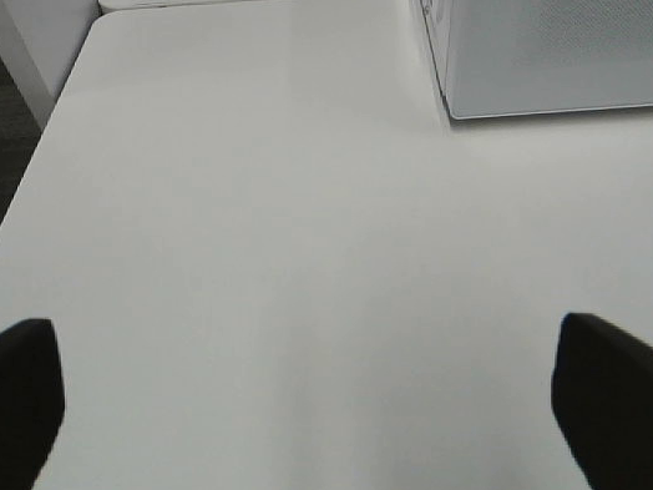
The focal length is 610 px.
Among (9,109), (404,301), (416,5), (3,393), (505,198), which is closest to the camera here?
(3,393)

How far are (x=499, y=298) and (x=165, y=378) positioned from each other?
0.732 ft

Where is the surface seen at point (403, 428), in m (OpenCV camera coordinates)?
(0.044, 0.105, 0.366)

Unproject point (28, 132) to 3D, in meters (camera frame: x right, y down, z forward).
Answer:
(-0.835, -0.314, 1.692)

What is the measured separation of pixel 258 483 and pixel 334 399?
0.06 metres

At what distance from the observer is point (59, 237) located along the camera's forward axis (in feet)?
1.57

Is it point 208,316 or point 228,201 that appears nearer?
point 208,316

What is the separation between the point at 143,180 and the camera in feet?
1.68

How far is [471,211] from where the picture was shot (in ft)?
1.52

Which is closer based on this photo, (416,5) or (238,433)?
(238,433)

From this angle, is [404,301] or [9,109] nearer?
[404,301]

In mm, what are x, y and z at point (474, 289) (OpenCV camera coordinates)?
(99, 30, 421)

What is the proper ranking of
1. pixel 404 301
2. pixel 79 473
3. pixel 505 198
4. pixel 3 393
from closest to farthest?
1. pixel 3 393
2. pixel 79 473
3. pixel 404 301
4. pixel 505 198

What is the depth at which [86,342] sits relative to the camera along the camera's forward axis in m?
0.42

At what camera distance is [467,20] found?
0.43m

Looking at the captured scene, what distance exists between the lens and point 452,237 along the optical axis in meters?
0.45

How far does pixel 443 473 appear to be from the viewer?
1.146 feet

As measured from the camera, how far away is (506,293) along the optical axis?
0.42 meters

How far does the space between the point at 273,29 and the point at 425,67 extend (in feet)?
0.57

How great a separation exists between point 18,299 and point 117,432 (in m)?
0.14

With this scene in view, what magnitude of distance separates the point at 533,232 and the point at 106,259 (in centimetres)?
31.5

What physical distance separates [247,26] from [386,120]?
8.51 inches

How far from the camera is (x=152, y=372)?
1.312 feet
